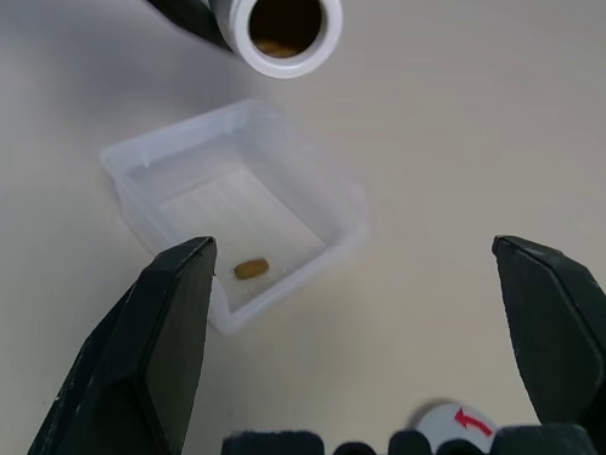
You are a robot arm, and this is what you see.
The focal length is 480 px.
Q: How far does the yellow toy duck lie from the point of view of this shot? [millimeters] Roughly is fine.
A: No yellow toy duck in this image
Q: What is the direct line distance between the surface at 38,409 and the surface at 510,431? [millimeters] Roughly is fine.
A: 200
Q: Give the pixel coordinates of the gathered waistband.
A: Not in the image
